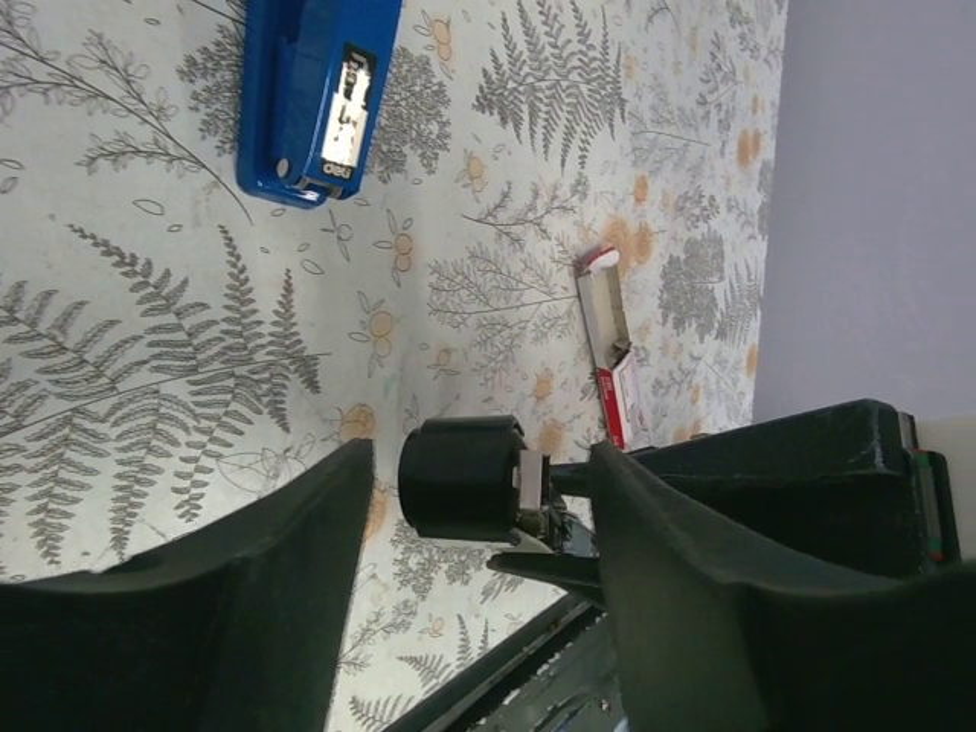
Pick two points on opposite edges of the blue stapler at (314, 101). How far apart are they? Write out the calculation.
Physical size ~ 4.7 cm
Edges: (239, 97), (379, 106)
Size in pixels = sqrt((379 - 239)**2 + (106 - 97)**2) = 140 px
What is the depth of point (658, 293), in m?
0.470
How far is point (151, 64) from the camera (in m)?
0.174
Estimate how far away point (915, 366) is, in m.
0.666
